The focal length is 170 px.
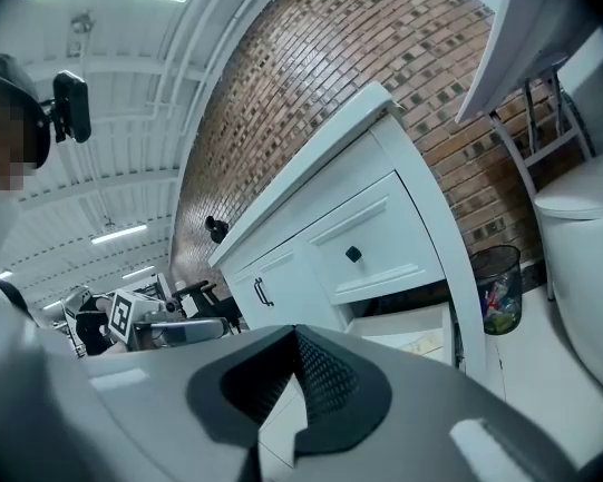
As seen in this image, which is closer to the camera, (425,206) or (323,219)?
(425,206)

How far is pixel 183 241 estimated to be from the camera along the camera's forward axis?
120.37 inches

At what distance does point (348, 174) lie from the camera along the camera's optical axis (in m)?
0.324

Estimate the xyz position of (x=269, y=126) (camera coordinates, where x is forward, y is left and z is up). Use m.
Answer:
(0.971, 0.206, 0.755)

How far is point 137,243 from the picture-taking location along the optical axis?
10.125 feet

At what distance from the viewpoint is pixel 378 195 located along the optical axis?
29.6 cm

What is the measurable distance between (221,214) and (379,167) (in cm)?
171.0

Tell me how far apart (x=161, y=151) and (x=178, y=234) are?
1.875m

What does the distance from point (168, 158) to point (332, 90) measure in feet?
8.964

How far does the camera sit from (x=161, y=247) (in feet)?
11.927

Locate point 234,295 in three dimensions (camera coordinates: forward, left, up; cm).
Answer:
(85.3, 36.4, -29.8)

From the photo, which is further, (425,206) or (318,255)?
(318,255)

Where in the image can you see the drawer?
(417, 330)

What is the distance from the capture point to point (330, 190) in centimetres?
36.1

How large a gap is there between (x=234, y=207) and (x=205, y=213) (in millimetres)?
753

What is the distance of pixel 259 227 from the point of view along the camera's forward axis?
556mm

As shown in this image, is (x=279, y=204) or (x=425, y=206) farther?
(x=279, y=204)

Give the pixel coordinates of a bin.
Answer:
[498, 284]

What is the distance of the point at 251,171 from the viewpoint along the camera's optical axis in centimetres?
119.4
